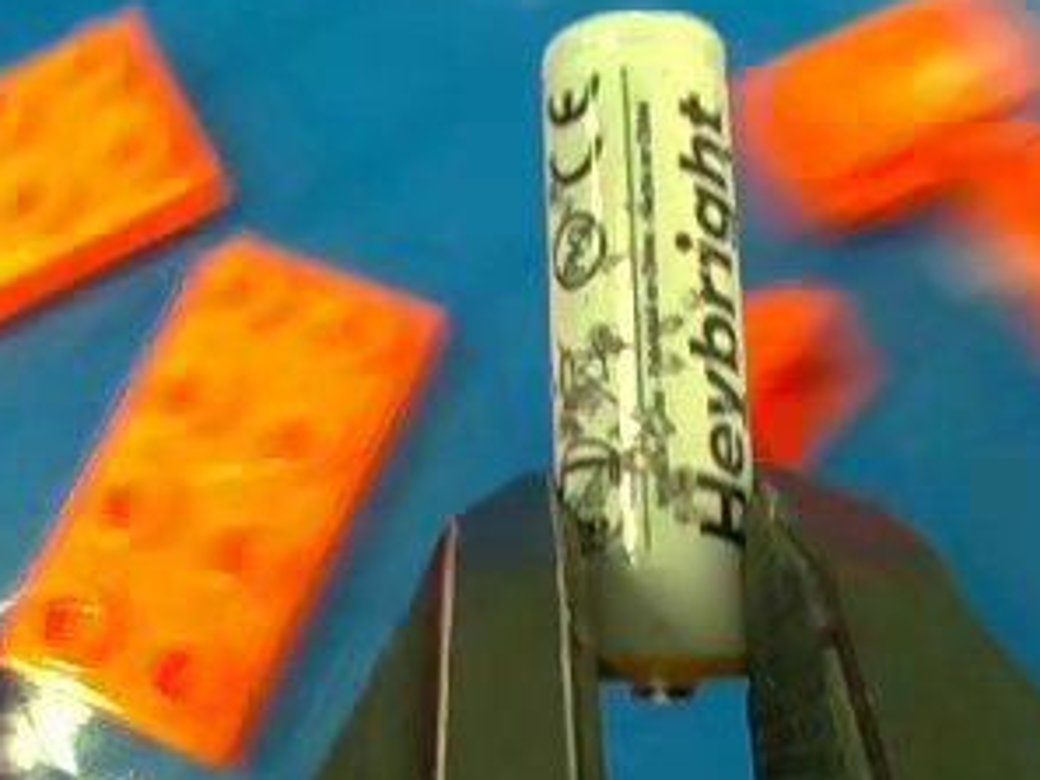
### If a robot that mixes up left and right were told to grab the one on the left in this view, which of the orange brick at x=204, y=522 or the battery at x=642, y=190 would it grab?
the battery

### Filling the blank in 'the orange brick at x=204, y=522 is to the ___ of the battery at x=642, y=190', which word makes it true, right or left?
left

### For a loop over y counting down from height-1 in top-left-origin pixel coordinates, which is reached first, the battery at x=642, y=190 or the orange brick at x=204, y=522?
the orange brick

